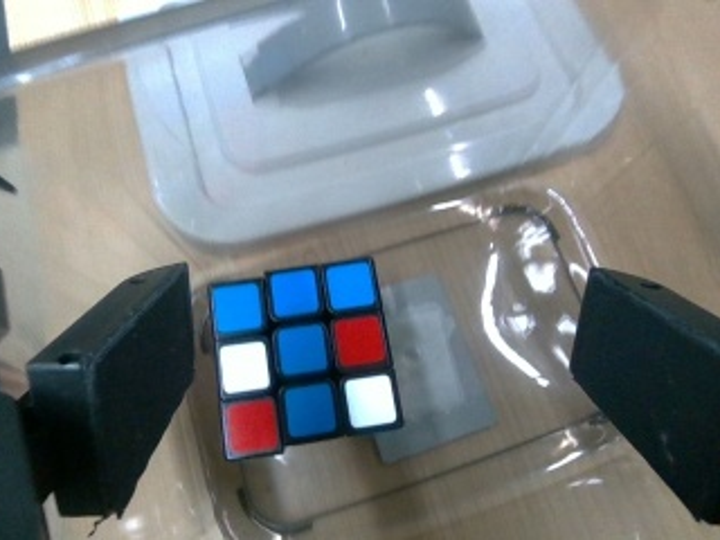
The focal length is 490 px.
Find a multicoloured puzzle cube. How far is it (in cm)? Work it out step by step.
Position in the image: (304, 354)
Endpoints: (283, 271), (314, 440)
Span in pixels = √((314 − 283)² + (440 − 271)²) = 172 px
Real span ≈ 5.4 cm
Distance from the camera = focal length × real span / span in pixels = 490 × 5.4 / 172 = 15.4 cm
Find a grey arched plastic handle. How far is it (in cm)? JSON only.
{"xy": [291, 48], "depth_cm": 26.0}
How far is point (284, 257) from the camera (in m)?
0.227
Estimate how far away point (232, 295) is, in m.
0.161
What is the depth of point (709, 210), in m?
0.236
